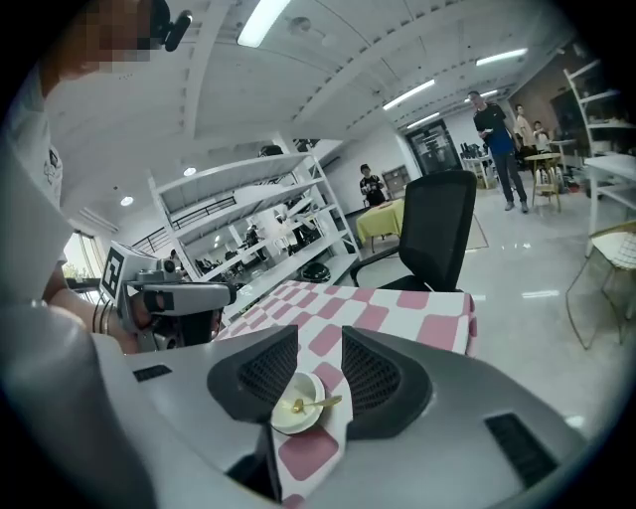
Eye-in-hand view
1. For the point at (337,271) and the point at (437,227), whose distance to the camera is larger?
The point at (337,271)
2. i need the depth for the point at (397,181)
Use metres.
Approximately 4.50 meters
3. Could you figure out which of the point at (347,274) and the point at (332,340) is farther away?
The point at (347,274)
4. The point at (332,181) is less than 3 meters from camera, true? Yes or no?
No
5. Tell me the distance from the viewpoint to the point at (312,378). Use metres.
Approximately 0.20 meters
